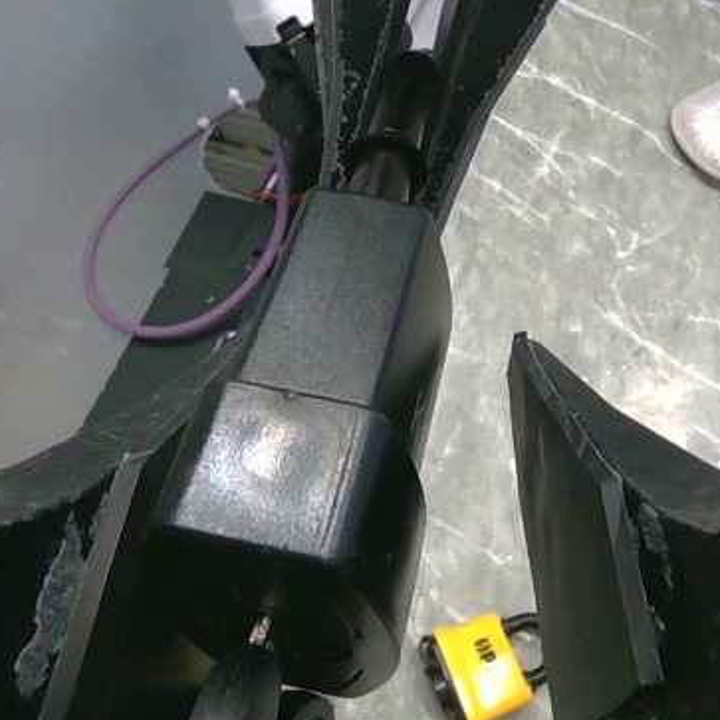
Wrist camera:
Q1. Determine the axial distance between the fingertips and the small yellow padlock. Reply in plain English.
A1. Roughly 0.008 m.

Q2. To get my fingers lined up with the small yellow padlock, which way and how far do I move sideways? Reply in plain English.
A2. 0.033 m to the right, more or less.

